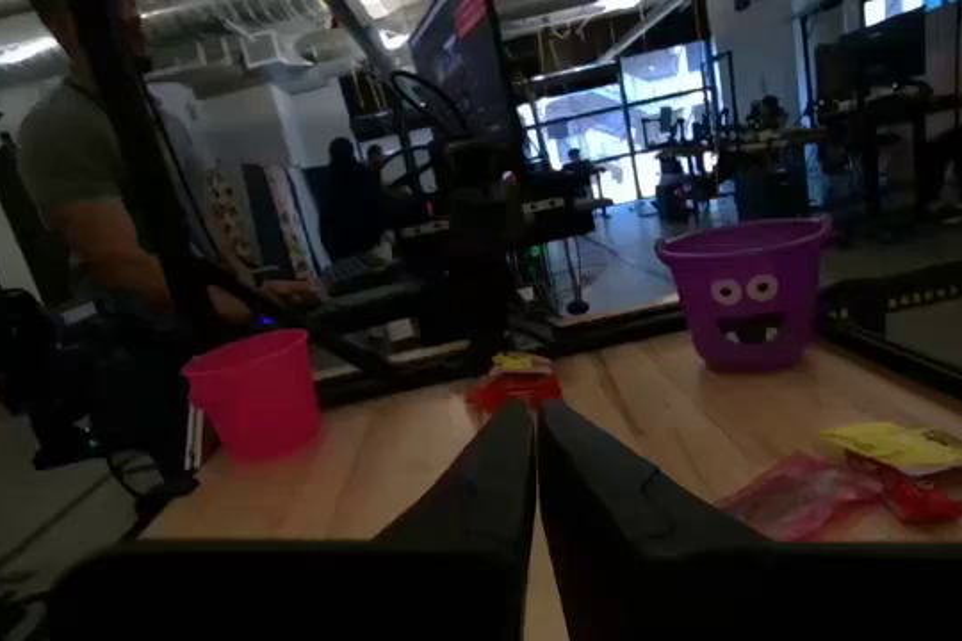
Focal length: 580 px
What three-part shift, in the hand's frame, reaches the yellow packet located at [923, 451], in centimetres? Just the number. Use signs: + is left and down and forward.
[-27.7, +15.3, +22.5]
